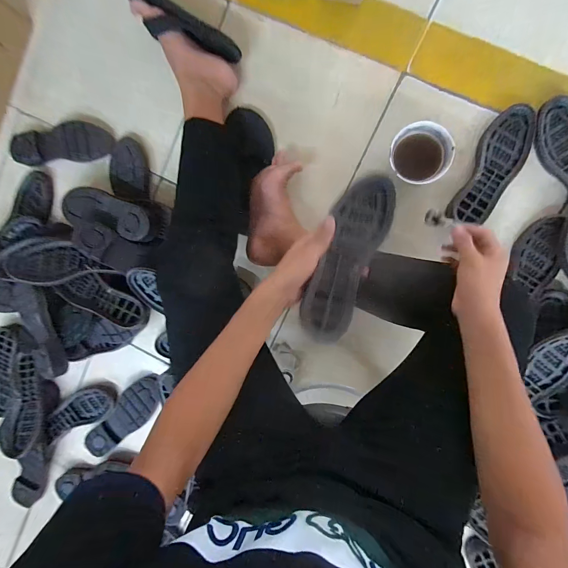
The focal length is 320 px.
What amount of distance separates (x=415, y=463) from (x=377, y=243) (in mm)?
330

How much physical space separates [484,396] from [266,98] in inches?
25.96

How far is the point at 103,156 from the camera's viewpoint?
72.5 cm

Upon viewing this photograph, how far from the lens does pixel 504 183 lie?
2.017 ft

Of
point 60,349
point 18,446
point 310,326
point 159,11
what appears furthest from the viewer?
point 18,446

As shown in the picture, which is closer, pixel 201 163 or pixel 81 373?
pixel 201 163

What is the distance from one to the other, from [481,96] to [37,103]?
993mm

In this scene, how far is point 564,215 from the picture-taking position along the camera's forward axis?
617 mm

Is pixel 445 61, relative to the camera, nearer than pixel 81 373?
Yes

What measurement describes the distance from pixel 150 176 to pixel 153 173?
0.011 metres

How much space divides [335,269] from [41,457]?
3.009 feet

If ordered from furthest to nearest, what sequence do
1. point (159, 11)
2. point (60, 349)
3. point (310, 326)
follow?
point (60, 349)
point (159, 11)
point (310, 326)

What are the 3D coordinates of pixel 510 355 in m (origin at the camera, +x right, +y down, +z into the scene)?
(0.268, 0.085, 0.374)

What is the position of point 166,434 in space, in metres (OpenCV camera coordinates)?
(-0.131, 0.167, 0.352)

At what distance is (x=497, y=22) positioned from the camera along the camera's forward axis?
612mm

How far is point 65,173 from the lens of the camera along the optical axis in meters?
0.732

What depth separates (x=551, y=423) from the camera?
0.637 meters

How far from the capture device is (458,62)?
625 mm

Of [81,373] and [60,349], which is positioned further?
[81,373]

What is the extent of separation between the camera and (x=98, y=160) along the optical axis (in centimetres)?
72.6

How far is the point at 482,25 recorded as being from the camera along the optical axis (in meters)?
0.613

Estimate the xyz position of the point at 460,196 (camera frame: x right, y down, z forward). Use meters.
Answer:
(0.347, -0.172, 0.623)

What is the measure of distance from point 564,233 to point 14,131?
121.8cm
